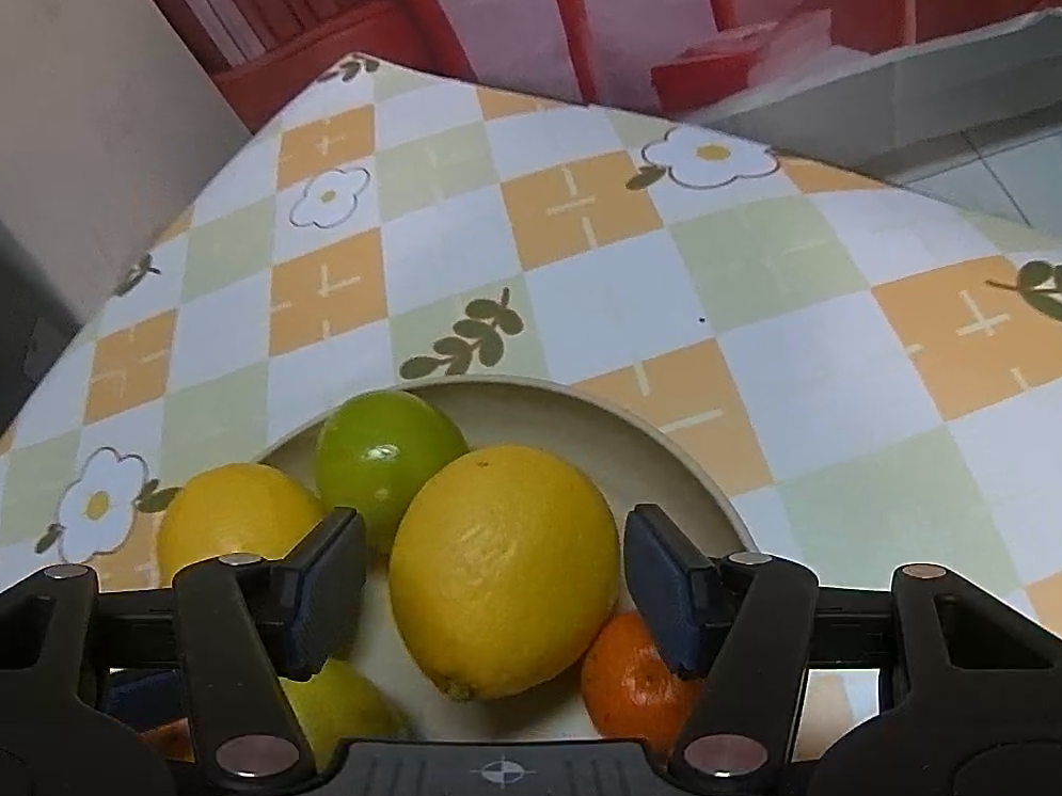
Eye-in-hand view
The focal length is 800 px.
the lemon at (503, 570) broader than 2.5 centimetres
Answer in JSON.
Answer: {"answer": true}
For the green apple at (383, 445) and the lemon at (503, 570), whose distance to the camera is larger? Answer in JSON.
Answer: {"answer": "green apple"}
Give me the direct distance from the lemon at (503, 570) to the green apple at (383, 445). [cm] Answer in JSON.
Answer: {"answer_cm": 6}
